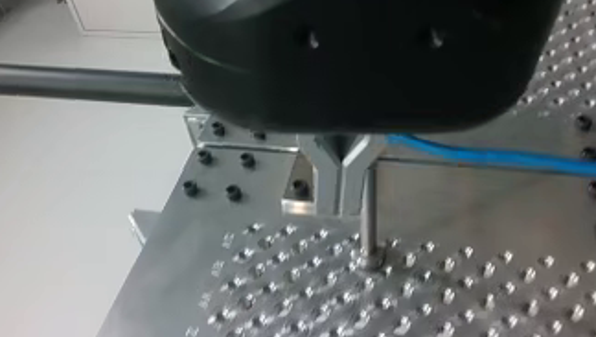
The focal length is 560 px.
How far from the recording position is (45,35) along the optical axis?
1.96 meters

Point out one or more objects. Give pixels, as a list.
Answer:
- blue cable (543, 159)
- thin post (368, 220)

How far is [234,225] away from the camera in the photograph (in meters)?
0.34

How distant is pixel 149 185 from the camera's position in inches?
55.17

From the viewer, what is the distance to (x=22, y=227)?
134.5cm

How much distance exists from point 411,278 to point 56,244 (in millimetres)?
1186

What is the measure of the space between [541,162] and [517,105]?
63 millimetres

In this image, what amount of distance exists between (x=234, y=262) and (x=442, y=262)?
4.51 inches

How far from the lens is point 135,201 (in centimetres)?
136.6

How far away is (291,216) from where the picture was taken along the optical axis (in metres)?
0.34

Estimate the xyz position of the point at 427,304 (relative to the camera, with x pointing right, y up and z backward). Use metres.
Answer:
(0.066, -0.069, -0.284)

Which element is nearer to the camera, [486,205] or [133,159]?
[486,205]

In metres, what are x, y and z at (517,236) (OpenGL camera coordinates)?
(0.121, -0.037, -0.309)

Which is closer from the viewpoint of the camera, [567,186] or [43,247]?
[567,186]

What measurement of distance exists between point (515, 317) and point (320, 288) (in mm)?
97

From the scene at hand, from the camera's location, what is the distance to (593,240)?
0.30 metres

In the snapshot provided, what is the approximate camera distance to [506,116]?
1.252ft

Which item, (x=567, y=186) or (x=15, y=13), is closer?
(x=567, y=186)
